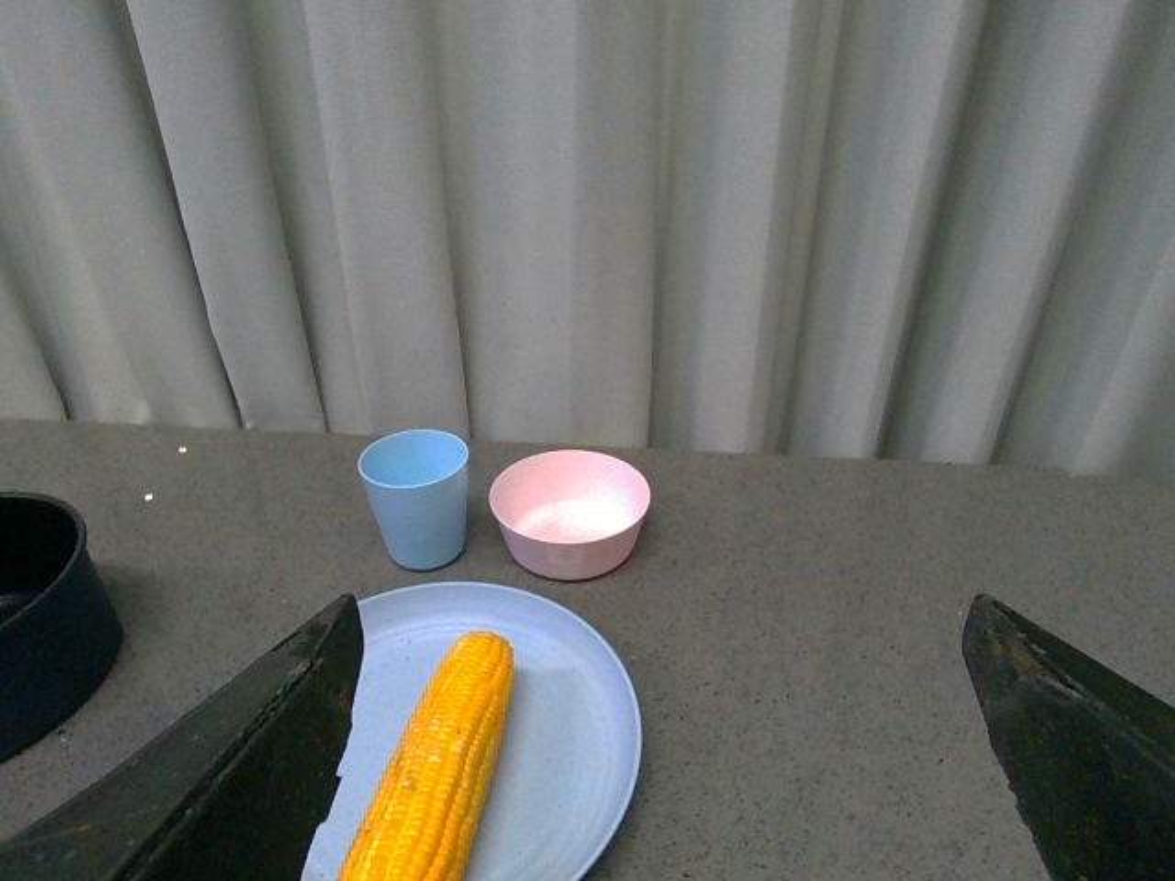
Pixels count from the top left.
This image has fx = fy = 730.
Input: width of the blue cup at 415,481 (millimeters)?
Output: around 68 mm
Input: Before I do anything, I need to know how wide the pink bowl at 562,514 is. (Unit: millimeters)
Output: around 114 mm
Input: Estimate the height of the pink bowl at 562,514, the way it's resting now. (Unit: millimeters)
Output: around 43 mm
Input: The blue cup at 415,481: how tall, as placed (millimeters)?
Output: around 84 mm
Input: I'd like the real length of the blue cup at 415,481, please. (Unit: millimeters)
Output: around 104 mm
